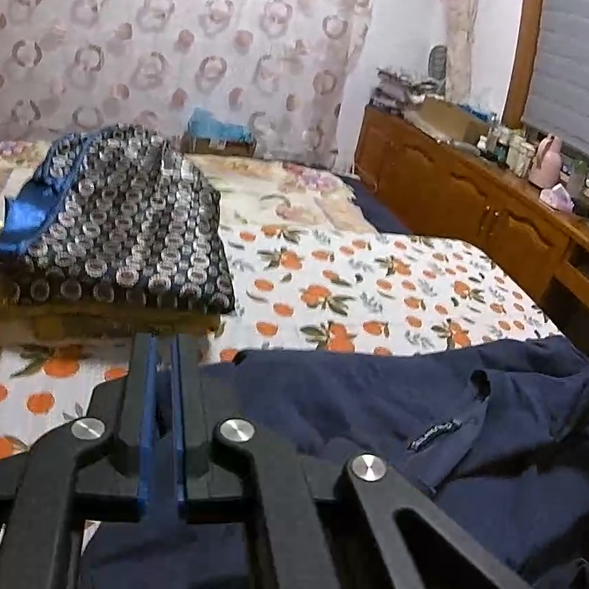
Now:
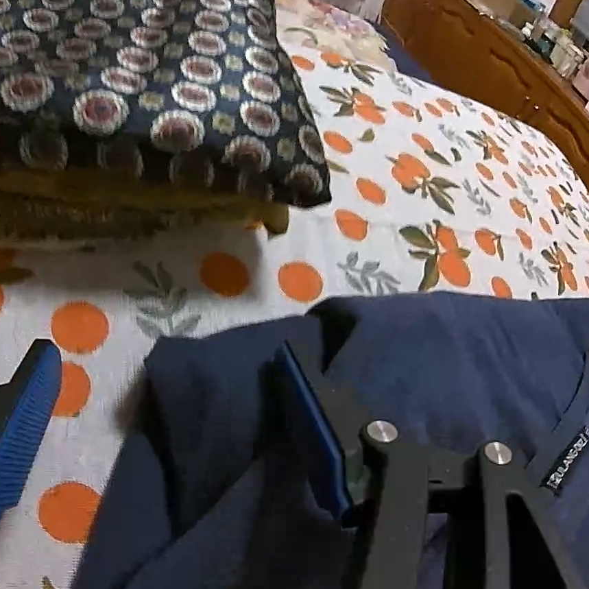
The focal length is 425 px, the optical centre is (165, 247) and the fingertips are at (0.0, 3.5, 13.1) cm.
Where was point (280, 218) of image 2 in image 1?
[215, 323]
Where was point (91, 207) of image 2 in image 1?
[122, 320]
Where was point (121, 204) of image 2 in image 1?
[135, 318]
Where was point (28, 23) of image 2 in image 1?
[85, 232]
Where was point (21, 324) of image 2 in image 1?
[89, 377]
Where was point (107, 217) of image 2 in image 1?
[129, 326]
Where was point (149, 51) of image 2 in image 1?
[146, 247]
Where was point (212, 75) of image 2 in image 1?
[175, 257]
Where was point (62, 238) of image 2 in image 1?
[108, 337]
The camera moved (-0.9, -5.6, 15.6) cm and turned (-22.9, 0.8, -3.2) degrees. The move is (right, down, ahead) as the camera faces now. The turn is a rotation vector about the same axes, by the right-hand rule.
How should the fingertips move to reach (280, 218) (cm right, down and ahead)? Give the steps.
In image 1: (215, 323)
Lens distortion: small
Without the rotation = (215, 323) rotated by (22.9, -0.8, 3.2) degrees = (210, 153)
Parallax in x = 210 - 280 = -70 px
Pixels from centre = 210 - 165 = 45 px
Depth = (focal length * move right - pixels from centre * move ahead) / parallax = (425 * (-0.9) - 45 * 15.6) / (-70) = (-382.5 - 702) / (-70) = -1084.5 / (-70) = 15.5 cm
Right of the camera = (x - centre x) * depth / focal length = (280 - 165) * 15.5 / 425 = 4.2 cm
Down from the camera = (y - centre y) * depth / focal length = (218 - 247) * 15.5 / 425 = -1.1 cm
From the fingertips = (right, down, depth) - fingertips = (4.2, -1.1, 15.5) - (0.0, 3.5, 13.1) = (4.2, -4.6, 2.4) cm
Between the fingers? no
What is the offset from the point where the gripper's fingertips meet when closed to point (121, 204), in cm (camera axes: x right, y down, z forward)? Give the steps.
In image 1: (135, 318)
Lens distortion: small
Without the rotation = (135, 318) rotated by (22.9, -0.8, 3.2) degrees = (129, 144)
Parallax in y = 144 - 204 = -60 px
Pixels from centre = 144 - 247 = -103 px
Depth = (focal length * move down - pixels from centre * move ahead) / parallax = (425 * (-5.6) - (-103) * 15.6) / (-60) = (-2380 - (-1606.8)) / (-60) = -773.2 / (-60) = 12.9 cm
Right of the camera = (x - centre x) * depth / focal length = (121 - 165) * 12.9 / 425 = -1.3 cm
Down from the camera = (y - centre y) * depth / focal length = (204 - 247) * 12.9 / 425 = -1.3 cm
From the fingertips = (right, down, depth) - fingertips = (-1.3, -1.3, 12.9) - (0.0, 3.5, 13.1) = (-1.3, -4.8, -0.2) cm
Between the fingers? no
